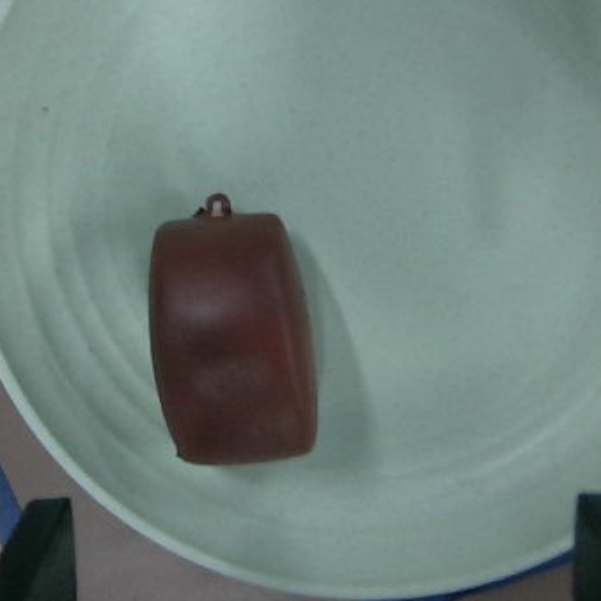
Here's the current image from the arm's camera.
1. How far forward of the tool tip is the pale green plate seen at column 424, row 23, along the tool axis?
roughly 0.059 m
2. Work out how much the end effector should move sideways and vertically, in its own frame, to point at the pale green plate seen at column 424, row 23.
right 0.031 m / up 0.102 m
